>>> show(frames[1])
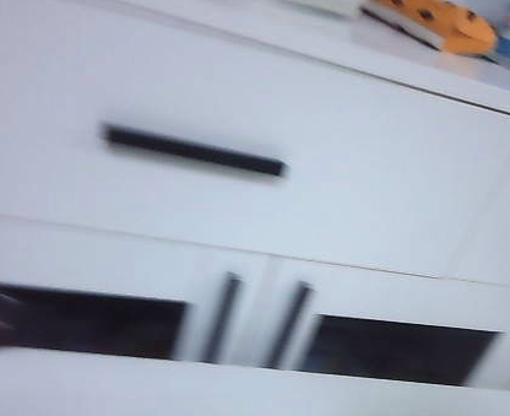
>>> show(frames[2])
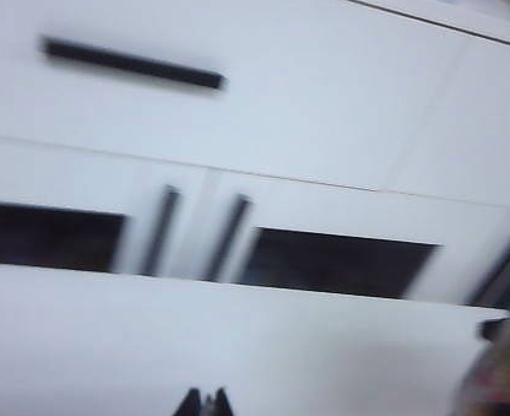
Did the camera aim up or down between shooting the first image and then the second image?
down
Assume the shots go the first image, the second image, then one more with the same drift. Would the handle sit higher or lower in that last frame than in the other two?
higher
